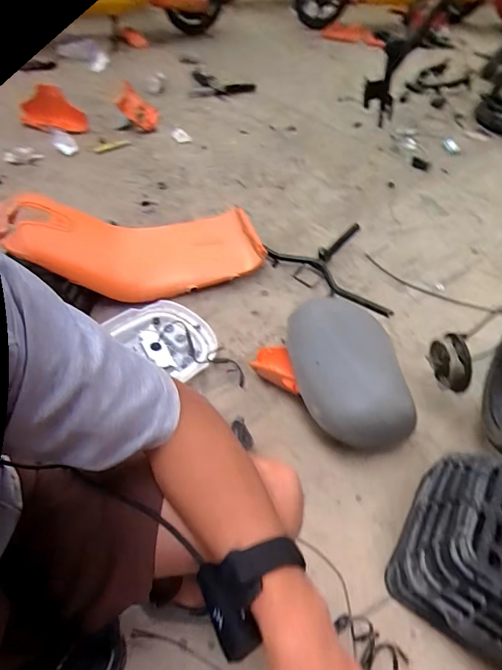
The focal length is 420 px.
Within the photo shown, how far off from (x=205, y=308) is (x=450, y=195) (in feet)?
3.374

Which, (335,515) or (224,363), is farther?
(224,363)

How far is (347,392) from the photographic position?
83.6cm

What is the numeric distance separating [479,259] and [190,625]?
1.270 meters

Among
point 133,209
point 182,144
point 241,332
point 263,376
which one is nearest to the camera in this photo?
point 263,376

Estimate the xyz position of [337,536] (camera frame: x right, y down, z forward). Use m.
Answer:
(0.165, 0.386, 0.805)

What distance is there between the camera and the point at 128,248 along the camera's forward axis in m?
1.118

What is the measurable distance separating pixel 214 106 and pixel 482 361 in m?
1.423

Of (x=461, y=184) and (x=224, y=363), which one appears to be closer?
(x=224, y=363)

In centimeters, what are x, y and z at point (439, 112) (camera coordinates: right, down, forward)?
(91.0, -107.3, 202.9)

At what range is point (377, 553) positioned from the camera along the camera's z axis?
2.583ft

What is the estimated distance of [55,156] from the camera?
149.1 cm

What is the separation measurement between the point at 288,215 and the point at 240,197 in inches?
6.94

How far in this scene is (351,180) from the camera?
1575 millimetres

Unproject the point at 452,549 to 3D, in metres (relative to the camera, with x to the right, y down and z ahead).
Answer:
(0.288, 0.307, 0.601)

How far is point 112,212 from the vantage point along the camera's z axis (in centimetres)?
136.0

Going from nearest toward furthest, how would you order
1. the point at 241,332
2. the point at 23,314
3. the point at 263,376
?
the point at 23,314
the point at 263,376
the point at 241,332

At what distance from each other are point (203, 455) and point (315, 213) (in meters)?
1.236

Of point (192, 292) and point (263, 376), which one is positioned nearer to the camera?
point (263, 376)

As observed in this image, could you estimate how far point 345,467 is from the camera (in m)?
0.887

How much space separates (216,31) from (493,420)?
2.295m

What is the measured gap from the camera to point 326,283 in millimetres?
1224

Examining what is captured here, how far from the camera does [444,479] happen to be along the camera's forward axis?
721mm
